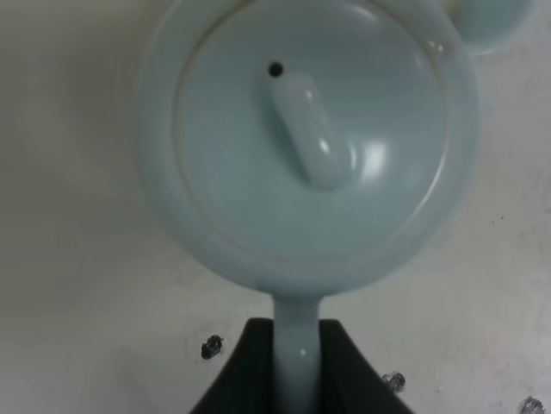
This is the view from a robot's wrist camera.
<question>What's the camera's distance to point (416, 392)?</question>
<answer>9 inches</answer>
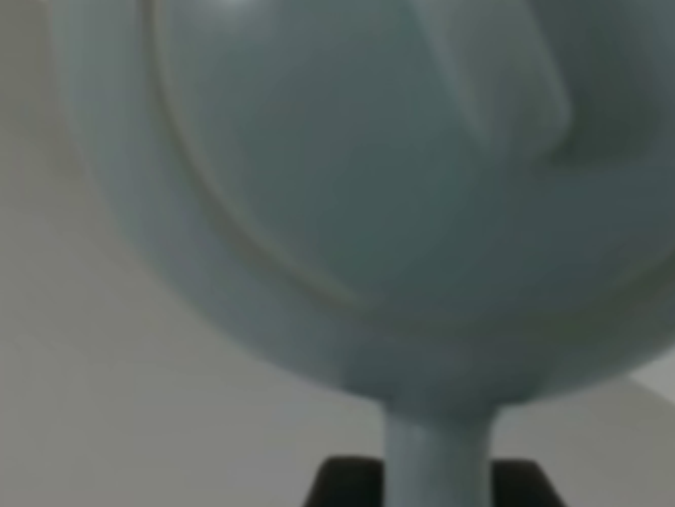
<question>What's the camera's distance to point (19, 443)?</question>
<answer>16 inches</answer>
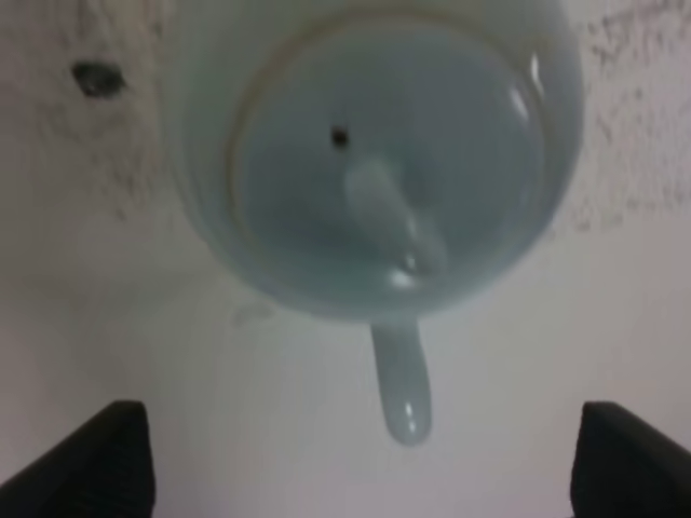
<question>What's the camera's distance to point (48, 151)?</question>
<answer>7 inches</answer>
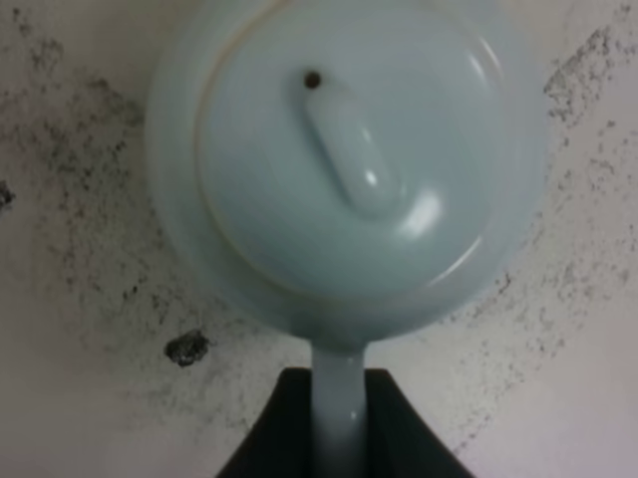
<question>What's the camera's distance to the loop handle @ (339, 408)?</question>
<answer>4 inches</answer>
